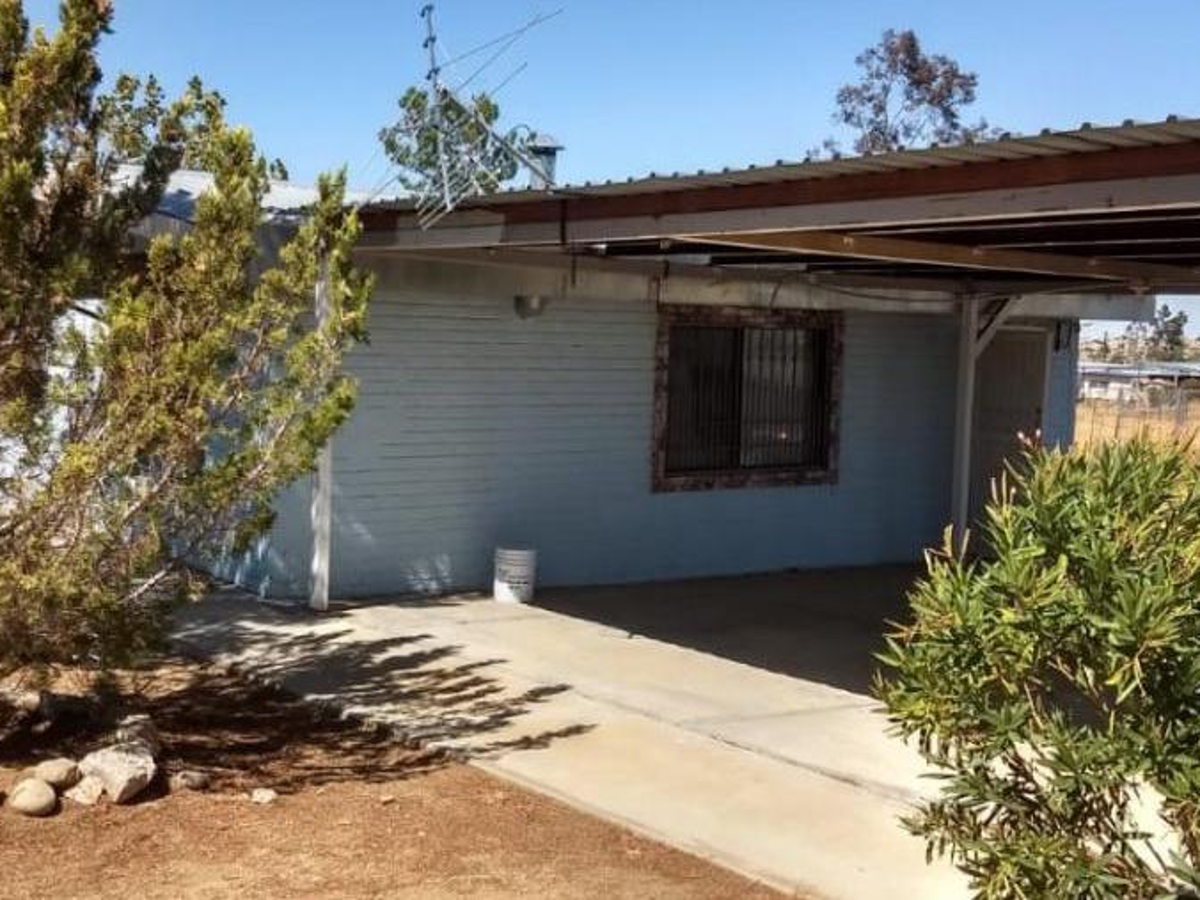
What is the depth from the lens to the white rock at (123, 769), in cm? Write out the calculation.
Edges: (78, 769), (159, 769)
Real size across the line of sight ≈ 30.3 cm
Size in pixels = 159 − 78 = 81 px
Focal length ≈ 1530 px
Depth = focal length × real size ÷ size in pixels = 1530 × 30.3 ÷ 81 = 572.3 cm
